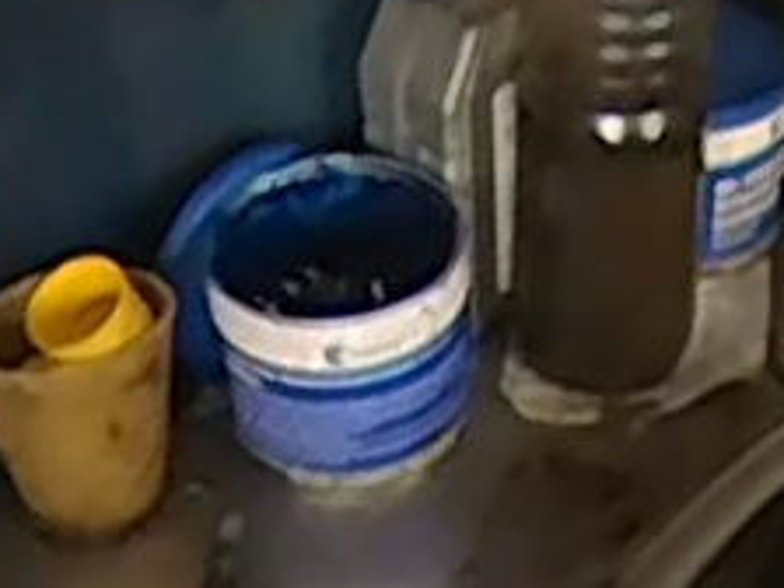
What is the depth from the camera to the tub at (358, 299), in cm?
83.5
